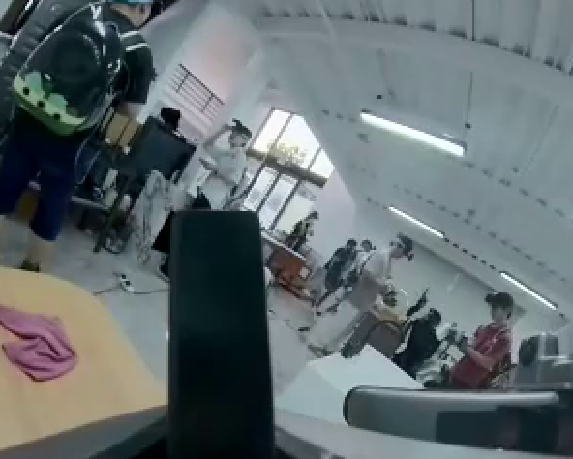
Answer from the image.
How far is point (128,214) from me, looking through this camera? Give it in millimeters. 2588 mm.
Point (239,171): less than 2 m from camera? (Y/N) N.
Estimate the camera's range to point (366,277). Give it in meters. 3.124 m.
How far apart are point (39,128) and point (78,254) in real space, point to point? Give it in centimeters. 124.3 cm.
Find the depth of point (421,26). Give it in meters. 2.086 m.
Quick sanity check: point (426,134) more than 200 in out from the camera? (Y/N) N.
